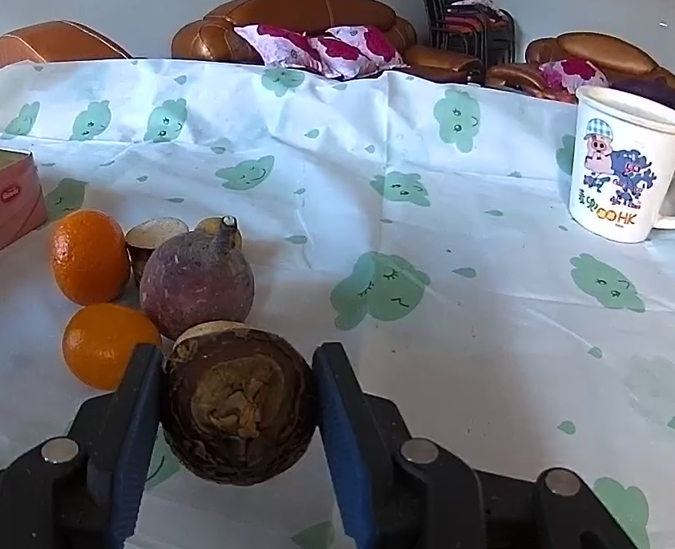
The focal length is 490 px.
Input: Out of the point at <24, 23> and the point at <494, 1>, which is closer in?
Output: point at <24, 23>
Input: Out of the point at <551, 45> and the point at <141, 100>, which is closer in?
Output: point at <141, 100>
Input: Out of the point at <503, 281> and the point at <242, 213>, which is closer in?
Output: point at <503, 281>
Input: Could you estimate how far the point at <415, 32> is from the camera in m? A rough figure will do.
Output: 3.7
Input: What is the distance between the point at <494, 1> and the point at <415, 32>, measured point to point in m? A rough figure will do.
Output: 0.9
